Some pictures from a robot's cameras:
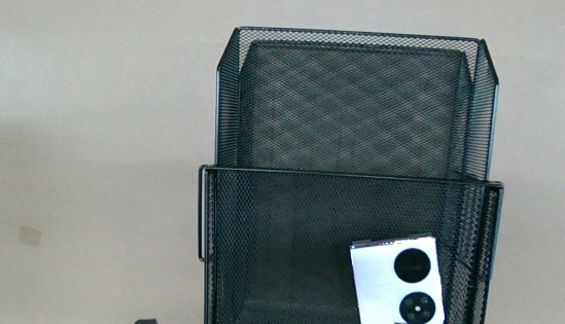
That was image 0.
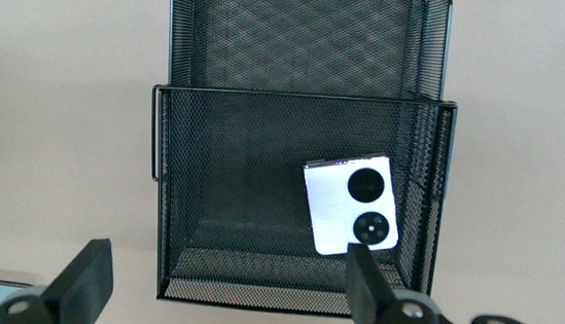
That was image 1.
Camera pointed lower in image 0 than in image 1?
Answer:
no
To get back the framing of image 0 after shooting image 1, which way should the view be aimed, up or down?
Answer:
up
